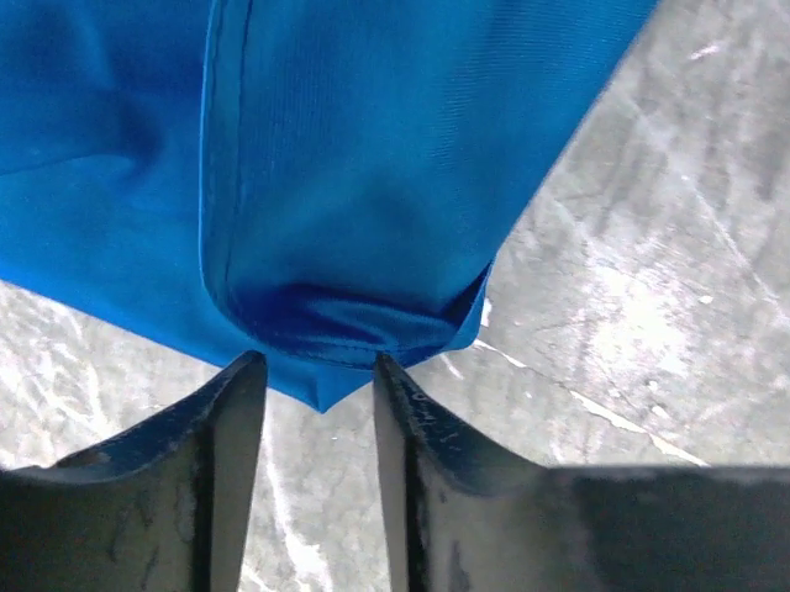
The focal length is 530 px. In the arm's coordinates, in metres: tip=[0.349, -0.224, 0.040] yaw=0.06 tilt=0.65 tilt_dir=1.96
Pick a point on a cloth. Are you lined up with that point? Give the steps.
Cloth: pixel (243, 172)
Where the gripper would land if lowered vertically: (327, 348)
Error right in the image ≈ -0.018 m
Error up in the image ≈ 0.052 m
Image right, in the arm's axes = (cos(yaw), sin(yaw)) = (cos(0.06), sin(0.06)) = (0.998, 0.060)
Image up, in the arm's axes = (-sin(yaw), cos(yaw)) = (-0.060, 0.998)
Move = error right × image right + error up × image up = -0.018 × (0.998, 0.060) + 0.052 × (-0.060, 0.998) = (-0.021, 0.051) m
Target = tip + move = (0.349, -0.224) + (-0.021, 0.051) = (0.328, -0.173) m
Length of the move = √((-0.021)² + 0.051²) = 0.055 m
Lined up (within 0.02 m)? 0.055 ≥ 0.02, so no
